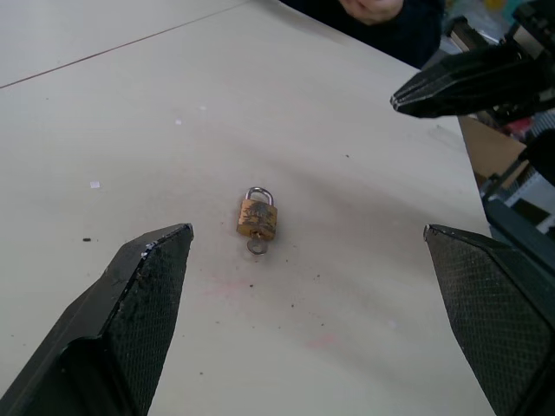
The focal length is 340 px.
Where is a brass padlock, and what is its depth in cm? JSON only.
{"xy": [257, 223], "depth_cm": 20.7}
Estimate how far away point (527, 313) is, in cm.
6.2
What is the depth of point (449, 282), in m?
0.090
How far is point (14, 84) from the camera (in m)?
0.218
